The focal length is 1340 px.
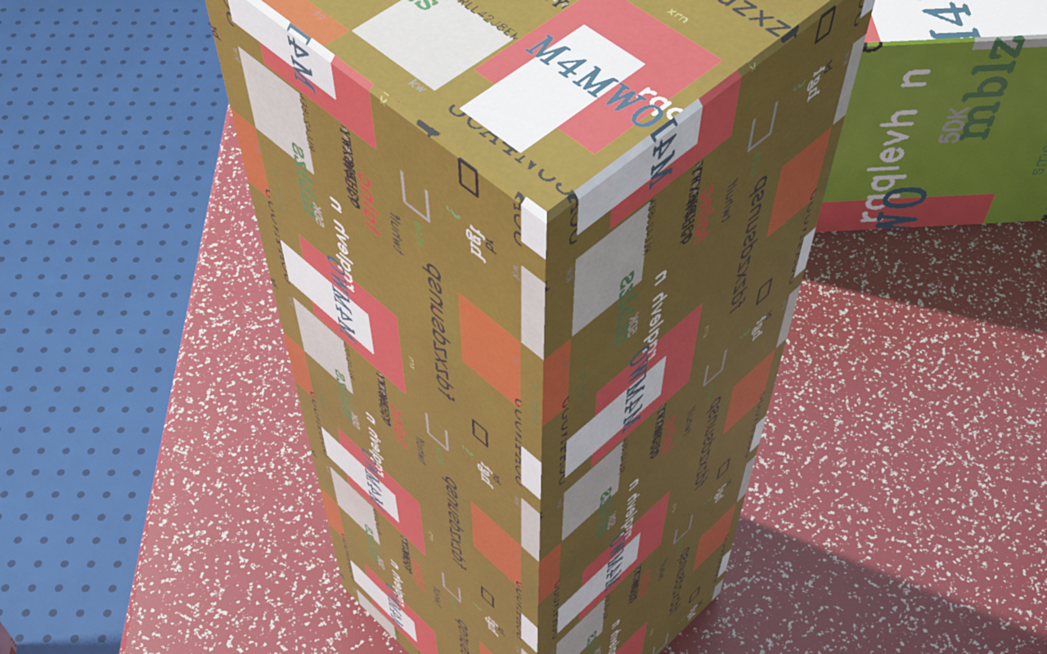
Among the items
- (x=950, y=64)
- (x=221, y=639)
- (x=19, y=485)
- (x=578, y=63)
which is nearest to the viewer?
(x=578, y=63)

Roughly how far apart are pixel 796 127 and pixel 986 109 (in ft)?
0.665

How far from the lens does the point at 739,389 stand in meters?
0.249

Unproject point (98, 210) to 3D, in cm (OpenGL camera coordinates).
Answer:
(-45.3, 12.4, -142.6)

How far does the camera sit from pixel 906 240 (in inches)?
16.15

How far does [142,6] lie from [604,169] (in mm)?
1587

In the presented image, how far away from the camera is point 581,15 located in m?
0.178

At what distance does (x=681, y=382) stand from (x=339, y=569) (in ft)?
0.456

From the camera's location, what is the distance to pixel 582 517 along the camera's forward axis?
22.7 cm

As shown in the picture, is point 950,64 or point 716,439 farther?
point 950,64

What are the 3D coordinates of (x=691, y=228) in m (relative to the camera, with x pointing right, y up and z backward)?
(0.024, 0.014, -0.189)

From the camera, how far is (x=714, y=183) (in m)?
0.185

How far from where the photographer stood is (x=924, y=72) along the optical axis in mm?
361

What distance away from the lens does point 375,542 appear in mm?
292

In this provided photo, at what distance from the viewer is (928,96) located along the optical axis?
369 mm

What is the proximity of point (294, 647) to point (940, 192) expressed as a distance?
0.748 ft

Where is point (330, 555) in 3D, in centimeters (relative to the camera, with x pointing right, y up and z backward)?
(-5.0, -5.9, -34.5)

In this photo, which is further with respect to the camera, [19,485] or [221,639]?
[19,485]

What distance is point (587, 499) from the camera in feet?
0.733

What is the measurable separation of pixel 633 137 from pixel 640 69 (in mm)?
12

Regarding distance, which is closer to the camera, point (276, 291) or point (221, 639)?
point (276, 291)

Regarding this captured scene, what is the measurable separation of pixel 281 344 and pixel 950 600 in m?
0.195

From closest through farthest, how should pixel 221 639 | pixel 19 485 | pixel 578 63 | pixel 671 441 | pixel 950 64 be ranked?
1. pixel 578 63
2. pixel 671 441
3. pixel 221 639
4. pixel 950 64
5. pixel 19 485
